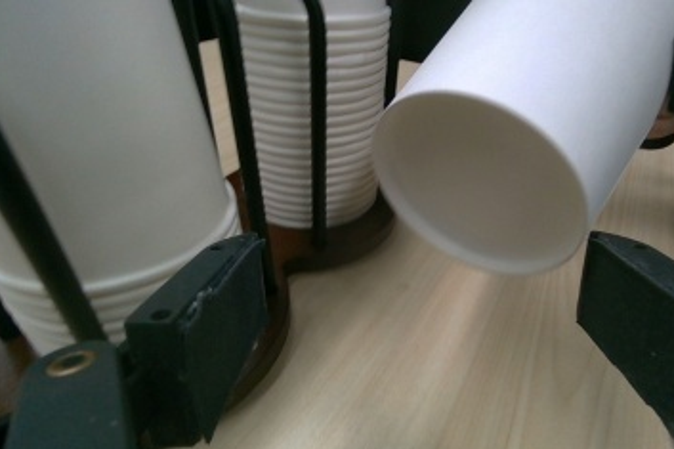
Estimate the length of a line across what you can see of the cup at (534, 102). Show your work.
Real span ≈ 5.0 cm
Edges: (438, 46), (628, 158)
Span in the image = √((628 − 438)² + (158 − 46)²) = 221 px
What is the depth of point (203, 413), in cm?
6.9
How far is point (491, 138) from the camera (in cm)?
8.5
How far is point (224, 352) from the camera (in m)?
0.078
